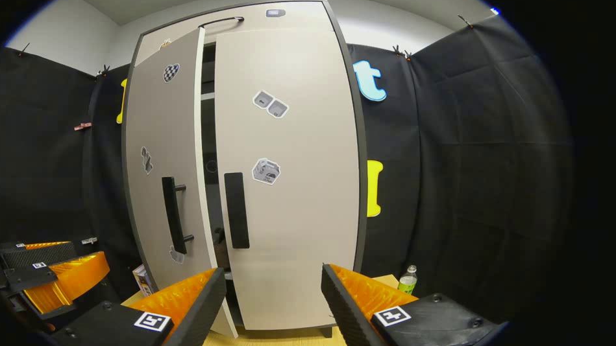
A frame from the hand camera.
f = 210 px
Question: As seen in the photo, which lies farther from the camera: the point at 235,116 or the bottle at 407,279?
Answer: bottle at 407,279

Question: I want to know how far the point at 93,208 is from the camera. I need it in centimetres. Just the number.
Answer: 62.1

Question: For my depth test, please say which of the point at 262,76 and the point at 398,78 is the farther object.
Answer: point at 398,78

